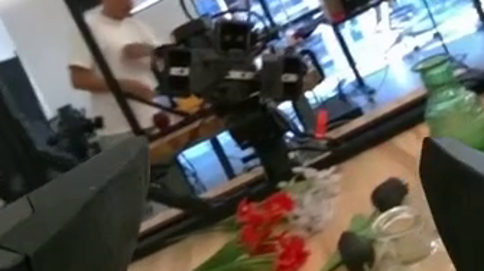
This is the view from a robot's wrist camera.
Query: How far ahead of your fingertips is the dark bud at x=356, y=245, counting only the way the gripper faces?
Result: 28.1 cm.
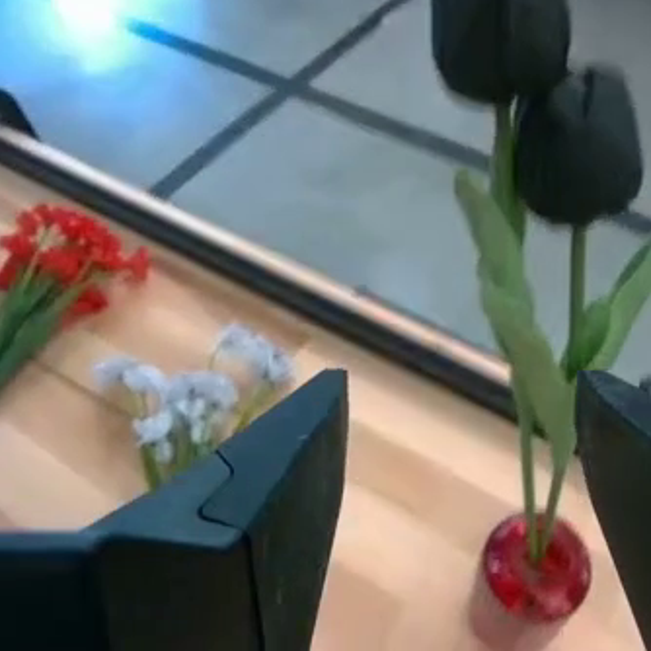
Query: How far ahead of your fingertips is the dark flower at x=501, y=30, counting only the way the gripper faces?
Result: 6.1 cm.
